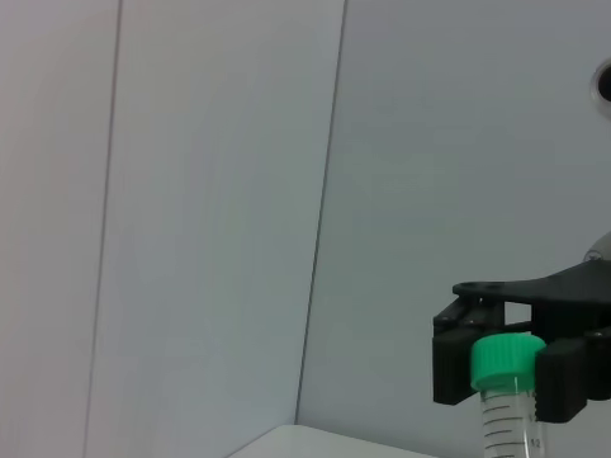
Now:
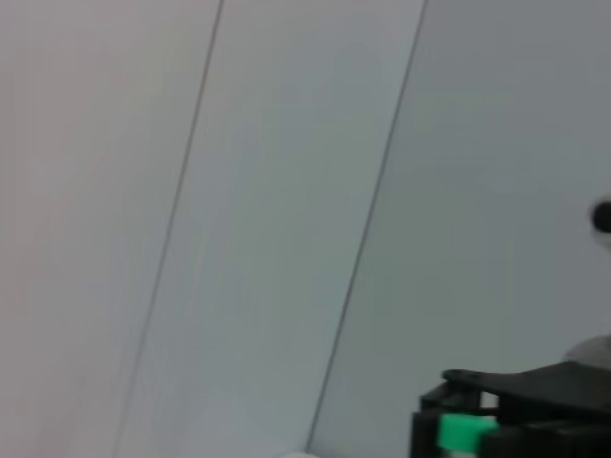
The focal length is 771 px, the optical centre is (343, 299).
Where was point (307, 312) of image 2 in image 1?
[276, 275]
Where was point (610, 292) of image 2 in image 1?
[594, 208]
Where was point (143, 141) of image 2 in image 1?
[55, 96]
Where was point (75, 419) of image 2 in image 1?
[29, 426]
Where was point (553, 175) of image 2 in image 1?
[518, 91]
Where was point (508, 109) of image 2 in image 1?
[461, 26]
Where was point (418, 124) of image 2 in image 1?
[367, 56]
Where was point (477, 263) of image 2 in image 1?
[449, 198]
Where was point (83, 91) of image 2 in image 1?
out of view
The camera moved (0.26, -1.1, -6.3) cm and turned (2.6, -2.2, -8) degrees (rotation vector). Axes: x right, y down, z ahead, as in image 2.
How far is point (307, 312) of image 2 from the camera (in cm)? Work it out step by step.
Same point in image 1: (276, 275)
Lens distortion: small
Without the rotation = (276, 275) rotated by (-2.6, 2.2, 8) degrees = (307, 303)
Shift in y = 303 - 312 = -9 px, too small to triangulate
Estimated depth ≈ 84.5 cm
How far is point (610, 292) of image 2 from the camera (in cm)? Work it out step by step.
Same point in image 1: (594, 208)
Lens distortion: small
Without the rotation = (594, 208) rotated by (-2.6, 2.2, 8) degrees = (634, 280)
Shift in x = 634 - 610 = 24 px
Pixels from centre = 634 - 343 = 291 px
Depth = (focal length × move right - pixels from centre × move ahead) / shift = (771 × 0.26 - 291 × (-6.3)) / 24 = (200.46 - (-1833.3)) / 24 = 2033.76 / 24 = 84.7 cm
